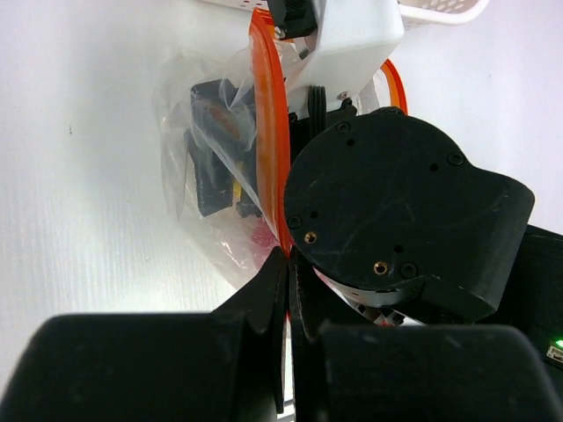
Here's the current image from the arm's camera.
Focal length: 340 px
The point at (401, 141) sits 0.103m from the camera.
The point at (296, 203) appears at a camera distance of 0.107m.
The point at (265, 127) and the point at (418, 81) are 0.325m apart.
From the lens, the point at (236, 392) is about 0.038m away.
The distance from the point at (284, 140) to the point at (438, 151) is 0.065m.
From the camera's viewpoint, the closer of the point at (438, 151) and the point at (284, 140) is the point at (438, 151).
